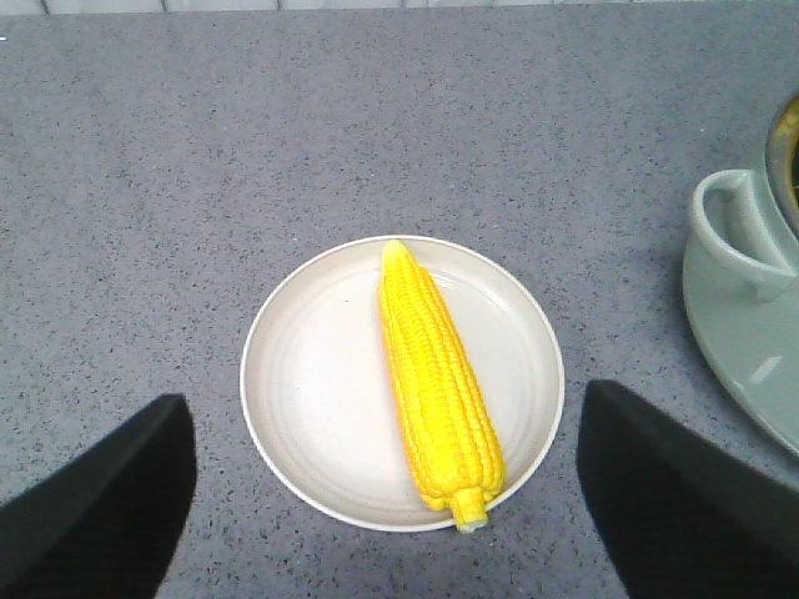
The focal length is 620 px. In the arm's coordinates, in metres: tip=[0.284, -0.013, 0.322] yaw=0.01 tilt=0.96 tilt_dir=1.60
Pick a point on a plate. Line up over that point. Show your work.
Plate: pixel (317, 402)
Going straight down, the gripper lands at: (386, 590)
Error right in the image ≈ -0.041 m
Error up in the image ≈ 0.102 m
Image right, in the arm's axes = (cos(yaw), sin(yaw)) = (cos(0.01), sin(0.01)) = (1.000, 0.010)
Image up, in the arm's axes = (-sin(yaw), cos(yaw)) = (-0.010, 1.000)
Move = error right * image right + error up * image up = -0.041 * (1.000, 0.010) + 0.102 * (-0.010, 1.000) = (-0.042, 0.102) m
New position = tip + move = (0.284, -0.013) + (-0.042, 0.102) = (0.242, 0.089) m
Length of the move = sqrt((-0.042)^2 + 0.102^2) = 0.110 m
Lined up to begin with (within 0.02 m)? 0.110 >= 0.02, so no
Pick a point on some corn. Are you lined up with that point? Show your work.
Corn: pixel (451, 442)
Going straight down, the gripper lands at: (386, 590)
Error right in the image ≈ 0.034 m
Error up in the image ≈ 0.062 m
Image right, in the arm's axes = (cos(yaw), sin(yaw)) = (cos(0.01), sin(0.01)) = (1.000, 0.010)
Image up, in the arm's axes = (-sin(yaw), cos(yaw)) = (-0.010, 1.000)
Move = error right * image right + error up * image up = 0.034 * (1.000, 0.010) + 0.062 * (-0.010, 1.000) = (0.033, 0.062) m
New position = tip + move = (0.284, -0.013) + (0.033, 0.062) = (0.317, 0.049) m
Length of the move = sqrt(0.033^2 + 0.062^2) = 0.070 m
Lined up (within 0.02 m)? 0.070 >= 0.02, so no
